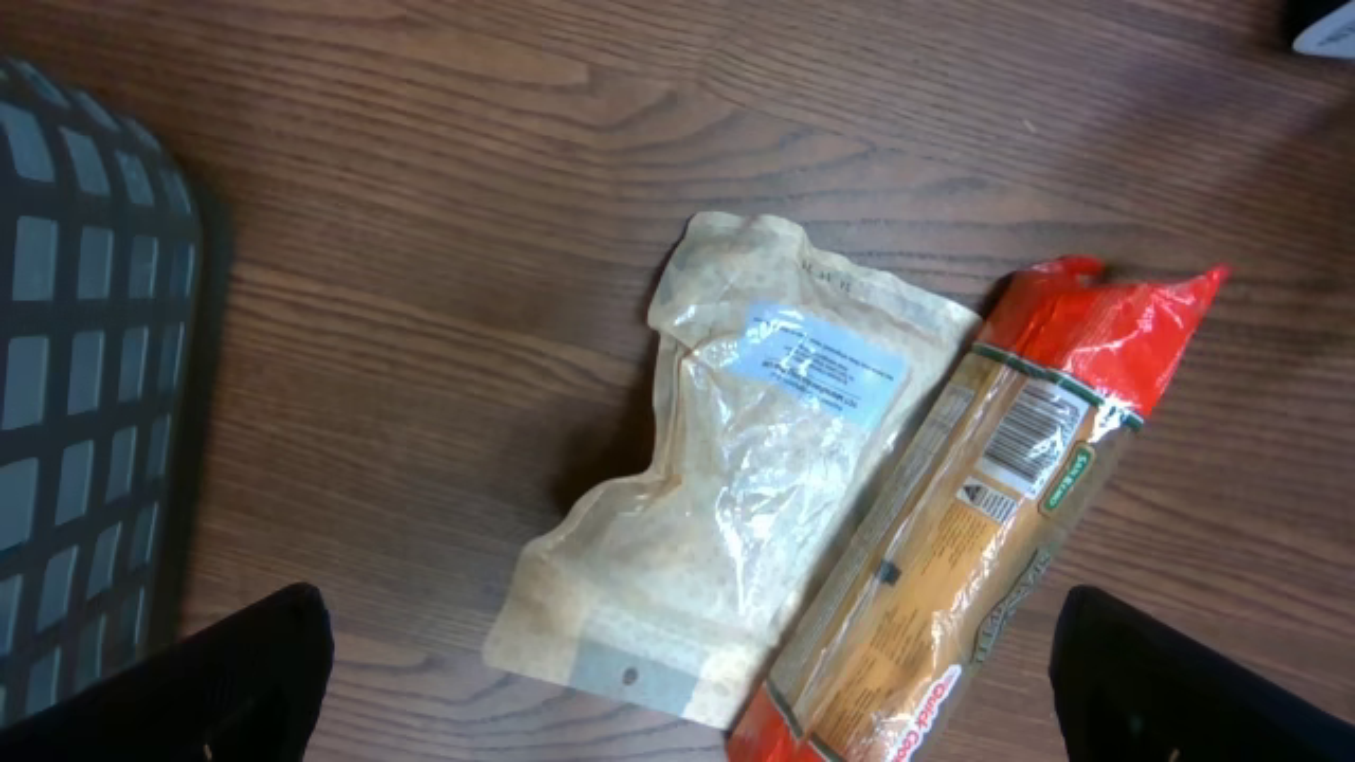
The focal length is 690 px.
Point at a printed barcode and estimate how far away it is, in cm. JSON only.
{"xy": [1038, 430], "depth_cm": 27.0}
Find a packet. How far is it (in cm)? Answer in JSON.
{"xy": [811, 348], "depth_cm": 28.6}
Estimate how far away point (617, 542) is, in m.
0.283
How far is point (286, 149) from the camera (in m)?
0.306
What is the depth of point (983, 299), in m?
0.320
